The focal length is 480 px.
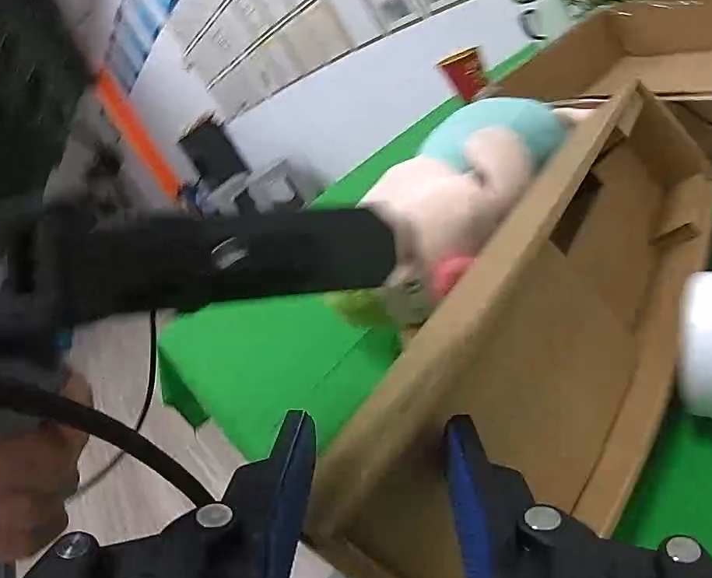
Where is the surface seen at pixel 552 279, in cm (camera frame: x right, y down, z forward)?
(7.5, -0.4, 17.3)

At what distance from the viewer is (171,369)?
59.5 cm

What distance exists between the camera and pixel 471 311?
150 mm

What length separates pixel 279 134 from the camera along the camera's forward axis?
3400 millimetres

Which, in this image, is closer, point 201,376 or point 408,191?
point 408,191

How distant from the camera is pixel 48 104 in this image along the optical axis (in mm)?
133

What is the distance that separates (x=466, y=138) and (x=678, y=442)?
0.213 meters

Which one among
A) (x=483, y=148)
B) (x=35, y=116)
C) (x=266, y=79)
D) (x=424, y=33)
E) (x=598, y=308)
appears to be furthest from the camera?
(x=266, y=79)

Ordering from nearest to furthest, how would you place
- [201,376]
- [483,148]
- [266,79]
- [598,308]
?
[598,308] → [483,148] → [201,376] → [266,79]

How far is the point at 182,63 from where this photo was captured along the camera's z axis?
11.593 feet

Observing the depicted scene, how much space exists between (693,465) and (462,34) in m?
1.895

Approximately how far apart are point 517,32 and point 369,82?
0.974 metres

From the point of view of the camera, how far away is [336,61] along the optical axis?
235.3 cm

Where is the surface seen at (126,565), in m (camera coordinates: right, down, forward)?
(-0.042, 0.050, 0.069)

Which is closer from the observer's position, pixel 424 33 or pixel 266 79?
pixel 424 33

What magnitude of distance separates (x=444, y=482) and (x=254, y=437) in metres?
0.241

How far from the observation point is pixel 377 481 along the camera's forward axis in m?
0.118

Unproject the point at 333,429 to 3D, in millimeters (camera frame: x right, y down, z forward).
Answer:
(-15, 91, 300)

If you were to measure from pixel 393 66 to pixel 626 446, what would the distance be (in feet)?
7.359

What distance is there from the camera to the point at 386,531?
12.2cm

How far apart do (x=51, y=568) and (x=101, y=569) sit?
0.010 m

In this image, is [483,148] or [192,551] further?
[483,148]

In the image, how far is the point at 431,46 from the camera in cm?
184.5
